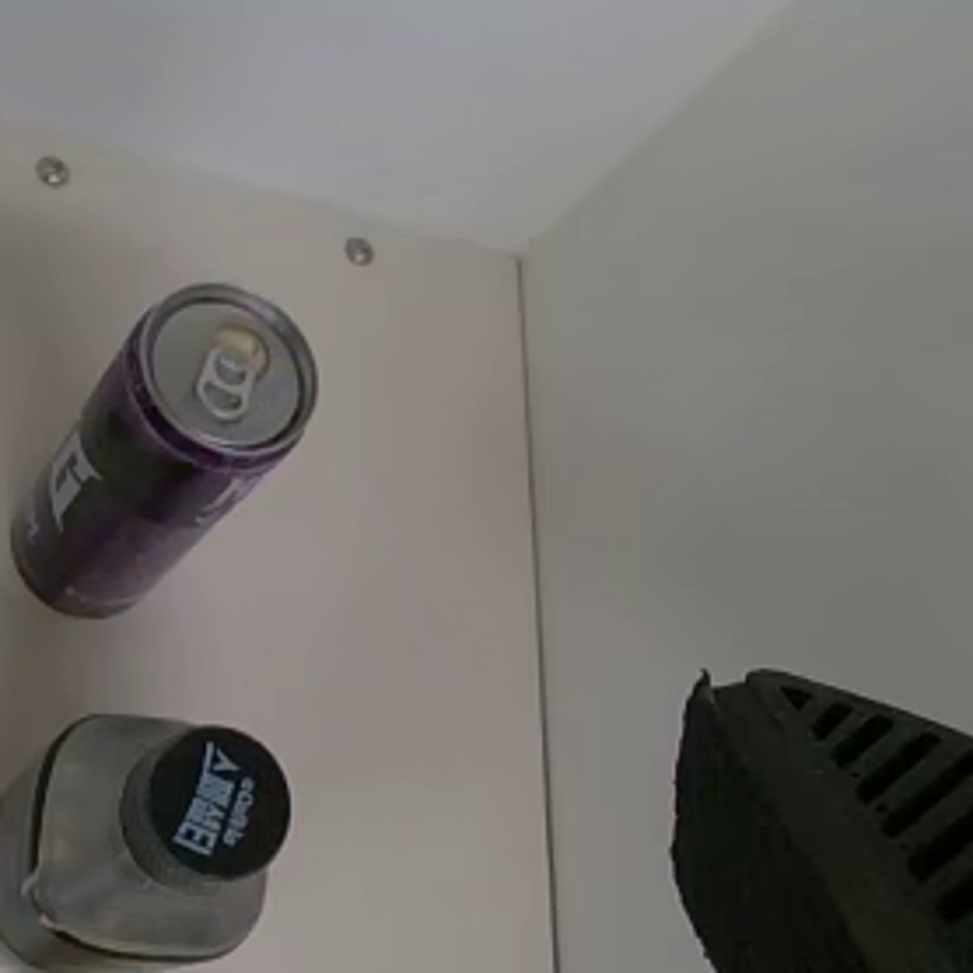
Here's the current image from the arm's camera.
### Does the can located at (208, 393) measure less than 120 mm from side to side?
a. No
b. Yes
b.

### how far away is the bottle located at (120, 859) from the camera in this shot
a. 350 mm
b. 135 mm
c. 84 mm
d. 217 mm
a.

